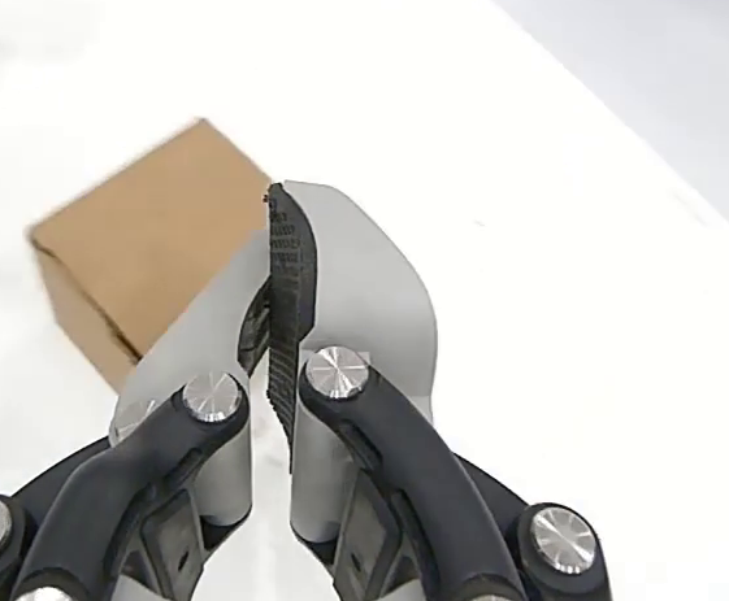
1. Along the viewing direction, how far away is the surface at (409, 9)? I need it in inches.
15.8 in
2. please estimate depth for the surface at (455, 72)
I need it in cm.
39.1 cm
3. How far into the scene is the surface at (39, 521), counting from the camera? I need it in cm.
7.8 cm
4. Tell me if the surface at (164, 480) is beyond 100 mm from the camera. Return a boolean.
false
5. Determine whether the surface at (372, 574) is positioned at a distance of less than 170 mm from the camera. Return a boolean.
true
